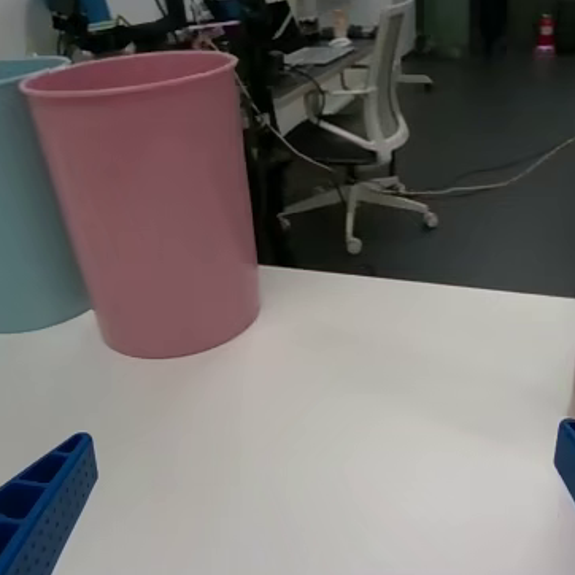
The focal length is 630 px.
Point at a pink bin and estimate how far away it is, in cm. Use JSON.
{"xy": [153, 191], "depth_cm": 44.8}
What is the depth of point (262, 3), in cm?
97.3
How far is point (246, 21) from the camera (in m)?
0.977
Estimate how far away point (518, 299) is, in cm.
55.8
